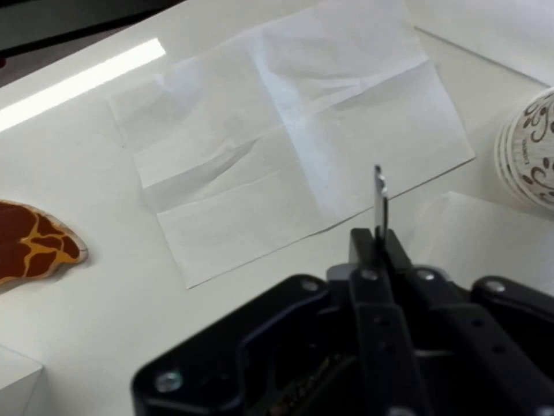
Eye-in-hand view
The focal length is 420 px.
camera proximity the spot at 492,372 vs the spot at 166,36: The spot at 492,372
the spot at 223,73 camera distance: 12.6 in
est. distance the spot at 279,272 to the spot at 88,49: 8.7 in
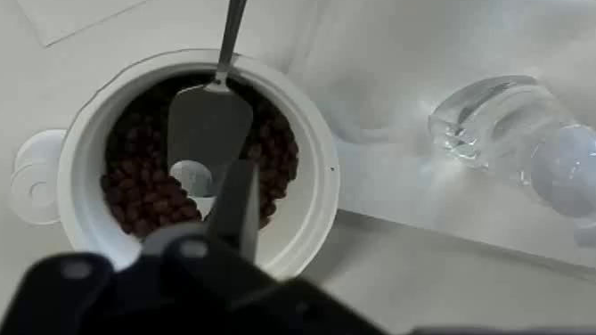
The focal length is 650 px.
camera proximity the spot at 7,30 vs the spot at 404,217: The spot at 7,30
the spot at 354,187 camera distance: 17.1 in
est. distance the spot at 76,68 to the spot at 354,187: 7.5 in
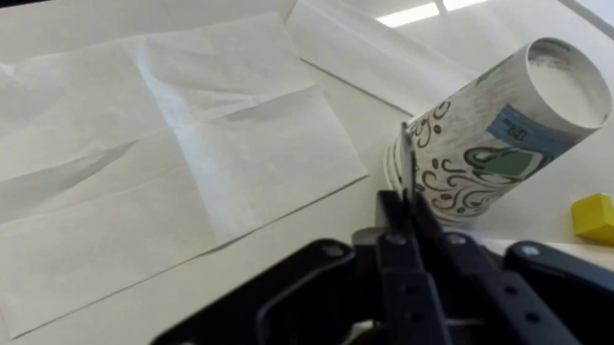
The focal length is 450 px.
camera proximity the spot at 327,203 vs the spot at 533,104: The spot at 533,104
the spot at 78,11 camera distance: 12.1 in
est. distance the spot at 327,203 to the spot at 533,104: 5.6 in
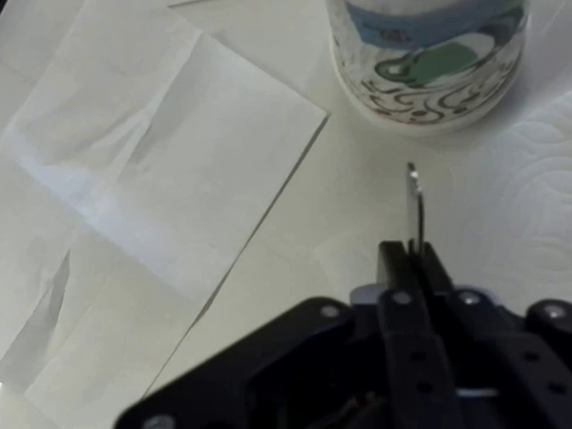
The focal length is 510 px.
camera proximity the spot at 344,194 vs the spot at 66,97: The spot at 344,194
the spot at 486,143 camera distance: 9.5 in
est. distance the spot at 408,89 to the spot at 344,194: 3.2 in
